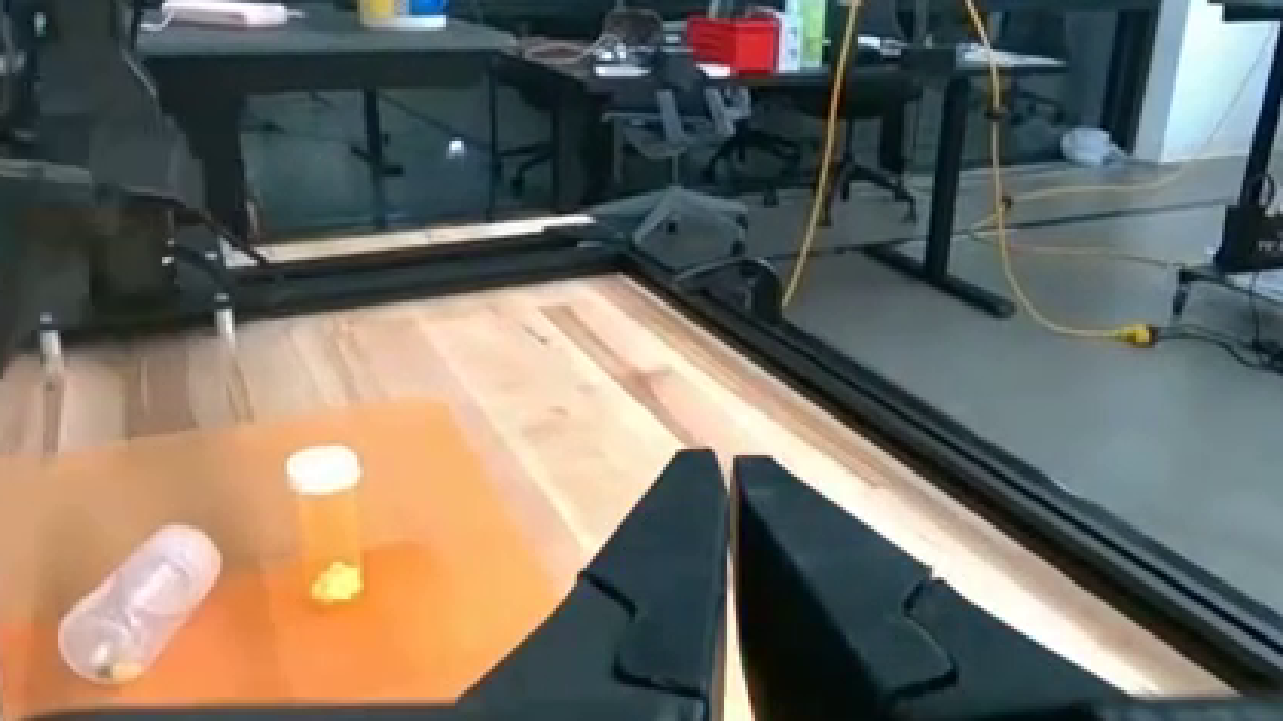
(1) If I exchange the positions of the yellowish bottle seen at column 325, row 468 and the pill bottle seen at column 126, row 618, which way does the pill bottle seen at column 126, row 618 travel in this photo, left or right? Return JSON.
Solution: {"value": "right"}
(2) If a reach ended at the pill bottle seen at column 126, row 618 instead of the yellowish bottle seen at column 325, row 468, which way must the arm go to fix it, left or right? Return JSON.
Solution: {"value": "right"}
